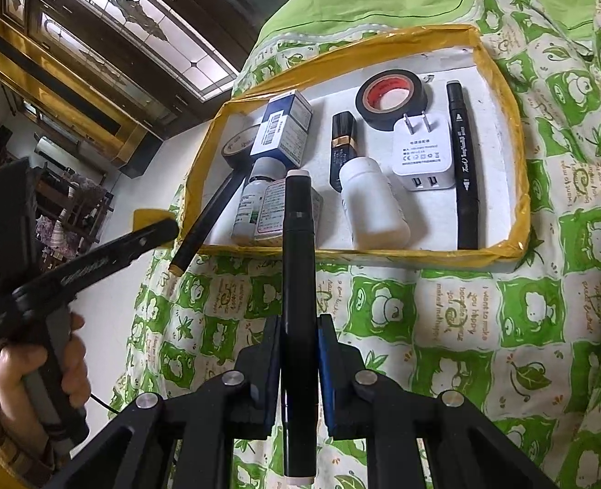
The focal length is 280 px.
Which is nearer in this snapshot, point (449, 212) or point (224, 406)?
point (224, 406)

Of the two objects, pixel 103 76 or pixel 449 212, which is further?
pixel 103 76

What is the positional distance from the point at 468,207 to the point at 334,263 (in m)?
0.096

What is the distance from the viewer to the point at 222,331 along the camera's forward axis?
0.232 meters

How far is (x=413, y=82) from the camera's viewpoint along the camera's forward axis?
189mm

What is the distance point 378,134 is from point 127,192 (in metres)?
2.966

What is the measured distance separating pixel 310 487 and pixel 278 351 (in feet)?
0.413

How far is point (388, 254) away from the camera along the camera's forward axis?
13.8 cm

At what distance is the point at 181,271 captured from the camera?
0.728ft

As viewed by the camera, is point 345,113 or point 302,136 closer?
point 345,113

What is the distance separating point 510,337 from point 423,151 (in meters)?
0.121

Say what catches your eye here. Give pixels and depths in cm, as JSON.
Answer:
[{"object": "black marker", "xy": [298, 288], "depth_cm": 11.5}, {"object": "long black stick", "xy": [205, 224], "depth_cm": 24.5}, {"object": "black tube", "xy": [342, 146], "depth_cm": 21.0}, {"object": "green-and-white patterned cloth", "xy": [437, 320], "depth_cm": 14.0}, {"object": "white plug adapter", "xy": [424, 155], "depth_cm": 15.8}]

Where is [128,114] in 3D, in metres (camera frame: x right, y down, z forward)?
(-1.656, -1.265, 2.147)

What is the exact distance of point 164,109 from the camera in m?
1.927

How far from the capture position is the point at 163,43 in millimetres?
1209

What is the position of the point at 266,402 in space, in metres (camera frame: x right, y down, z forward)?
(-0.009, 0.044, 0.070)

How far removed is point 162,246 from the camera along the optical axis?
0.209 meters

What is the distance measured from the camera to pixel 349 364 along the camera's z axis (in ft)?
0.276
